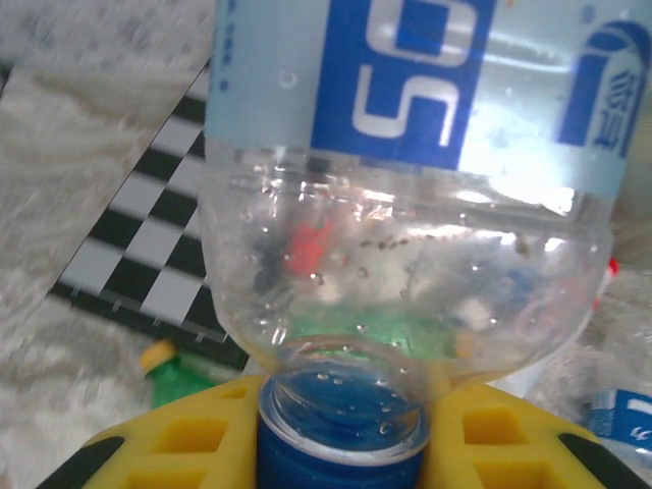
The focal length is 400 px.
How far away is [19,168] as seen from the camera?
441mm

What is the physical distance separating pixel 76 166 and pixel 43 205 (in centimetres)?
5.6

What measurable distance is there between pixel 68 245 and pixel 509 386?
44.1cm

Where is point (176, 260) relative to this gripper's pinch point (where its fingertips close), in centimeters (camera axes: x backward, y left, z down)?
(-27.5, 14.3, -2.1)

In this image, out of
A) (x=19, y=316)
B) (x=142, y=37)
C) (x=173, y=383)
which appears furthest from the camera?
(x=142, y=37)

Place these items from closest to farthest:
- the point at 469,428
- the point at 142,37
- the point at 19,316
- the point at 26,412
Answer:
the point at 469,428 < the point at 26,412 < the point at 19,316 < the point at 142,37

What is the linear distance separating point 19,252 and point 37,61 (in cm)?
28.5

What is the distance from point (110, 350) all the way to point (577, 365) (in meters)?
0.454

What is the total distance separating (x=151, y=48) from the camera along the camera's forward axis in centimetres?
51.3

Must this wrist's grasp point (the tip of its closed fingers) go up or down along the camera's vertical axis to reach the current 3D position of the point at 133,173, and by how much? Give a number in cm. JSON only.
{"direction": "up", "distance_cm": 10.7}

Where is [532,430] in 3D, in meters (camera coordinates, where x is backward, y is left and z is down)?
(-0.063, -0.032, 0.029)

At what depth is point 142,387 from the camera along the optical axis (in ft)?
1.171

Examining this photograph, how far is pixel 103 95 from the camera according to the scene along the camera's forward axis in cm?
49.4

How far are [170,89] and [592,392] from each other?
0.588 m

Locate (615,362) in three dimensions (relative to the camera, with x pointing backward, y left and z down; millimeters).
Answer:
(-402, -290, 119)

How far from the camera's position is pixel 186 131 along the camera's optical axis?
1.409 feet

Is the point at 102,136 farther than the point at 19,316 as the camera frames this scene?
Yes

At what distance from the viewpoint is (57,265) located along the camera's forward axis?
1.305 ft

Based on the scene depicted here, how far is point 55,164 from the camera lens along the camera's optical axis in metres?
0.447

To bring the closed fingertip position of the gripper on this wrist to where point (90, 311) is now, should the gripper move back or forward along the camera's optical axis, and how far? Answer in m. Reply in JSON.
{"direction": "forward", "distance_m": 0.249}

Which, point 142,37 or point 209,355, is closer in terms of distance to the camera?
point 209,355

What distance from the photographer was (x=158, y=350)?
0.329 metres

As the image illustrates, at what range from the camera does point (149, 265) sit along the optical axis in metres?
0.363

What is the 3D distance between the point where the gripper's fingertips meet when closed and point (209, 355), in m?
0.269

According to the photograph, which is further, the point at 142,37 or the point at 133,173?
the point at 142,37

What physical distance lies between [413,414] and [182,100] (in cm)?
46.2

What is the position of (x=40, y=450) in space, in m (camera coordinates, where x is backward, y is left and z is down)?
(-0.331, 0.243, 0.172)
